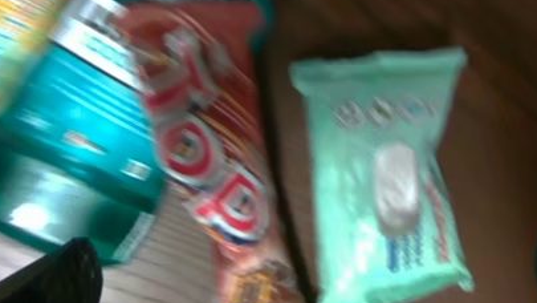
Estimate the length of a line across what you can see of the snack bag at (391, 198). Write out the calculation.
True span ~ 12.2 cm
Edge pixels: (376, 53), (402, 301)
Span in pixels = sqrt((402 - 376)**2 + (301 - 53)**2) = 249 px
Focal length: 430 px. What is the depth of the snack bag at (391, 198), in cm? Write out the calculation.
Distance = focal length * true span / span in pixels = 430 * 12.2 / 249 = 21.1 cm
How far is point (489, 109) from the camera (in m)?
0.245
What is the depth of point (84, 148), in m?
0.163
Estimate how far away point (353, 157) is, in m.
0.203
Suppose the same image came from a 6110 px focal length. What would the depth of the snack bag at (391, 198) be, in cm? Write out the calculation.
Distance = focal length * true span / span in pixels = 6110 * 12.2 / 249 = 299.4 cm
